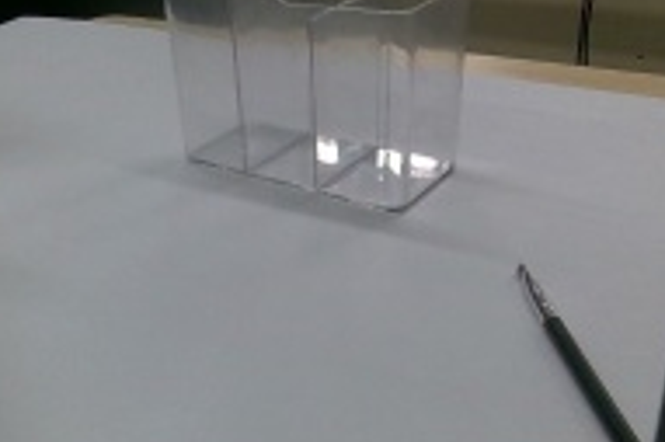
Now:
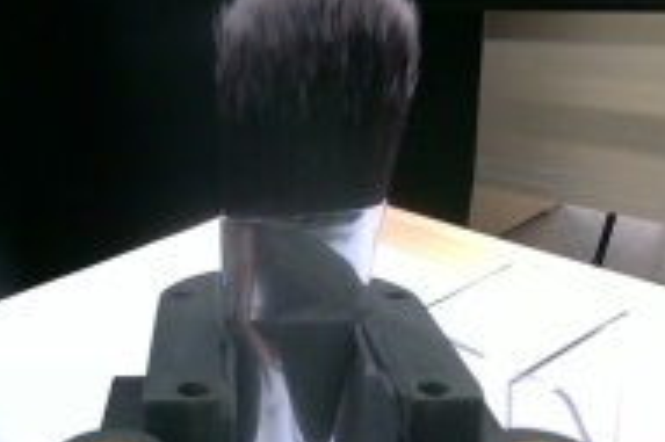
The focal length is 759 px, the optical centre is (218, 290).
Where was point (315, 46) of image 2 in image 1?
moved
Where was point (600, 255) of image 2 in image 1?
hidden
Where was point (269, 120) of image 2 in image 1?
moved
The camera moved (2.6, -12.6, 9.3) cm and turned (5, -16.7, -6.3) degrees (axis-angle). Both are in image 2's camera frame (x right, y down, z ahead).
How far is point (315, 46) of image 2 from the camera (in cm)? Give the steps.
Same point in image 1: it moved, so can't triangulate
Depth ≈ 6.8 cm
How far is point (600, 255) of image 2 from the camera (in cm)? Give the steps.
Same point in image 1: hidden, so can't triangulate
Depth ≈ 188.1 cm
